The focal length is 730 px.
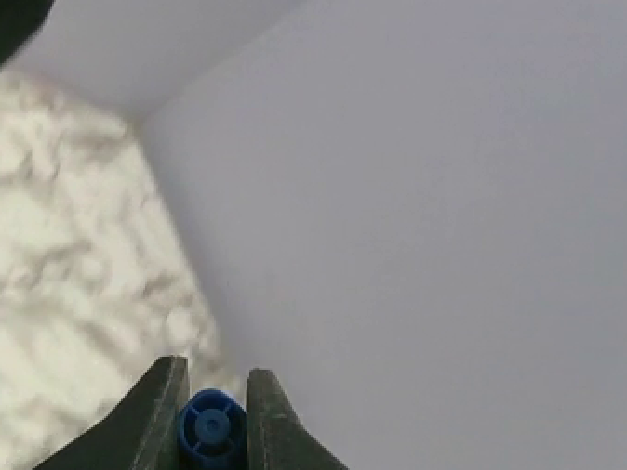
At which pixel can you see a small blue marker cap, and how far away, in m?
[211, 439], 0.125 m

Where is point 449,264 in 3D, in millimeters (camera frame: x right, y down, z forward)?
(135, 31, 753)

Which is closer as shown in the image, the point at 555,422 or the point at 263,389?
the point at 263,389

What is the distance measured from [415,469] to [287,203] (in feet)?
1.044

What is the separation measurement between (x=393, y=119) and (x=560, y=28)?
7.04 inches

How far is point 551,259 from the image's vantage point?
0.718m

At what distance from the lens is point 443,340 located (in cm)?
74.6

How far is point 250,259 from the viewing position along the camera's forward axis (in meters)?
0.838

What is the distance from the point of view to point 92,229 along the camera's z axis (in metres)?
0.695

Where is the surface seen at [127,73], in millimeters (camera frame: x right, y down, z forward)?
(-208, -180, 811)

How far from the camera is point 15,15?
0.376 metres

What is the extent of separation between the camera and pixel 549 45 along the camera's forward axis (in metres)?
0.743

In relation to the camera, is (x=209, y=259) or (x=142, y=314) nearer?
(x=142, y=314)

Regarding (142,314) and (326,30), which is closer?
(142,314)

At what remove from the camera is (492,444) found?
0.715 m

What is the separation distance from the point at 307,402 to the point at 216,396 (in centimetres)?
67.8

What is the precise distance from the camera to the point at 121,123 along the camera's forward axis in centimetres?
87.3

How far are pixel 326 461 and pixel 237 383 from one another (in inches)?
28.22
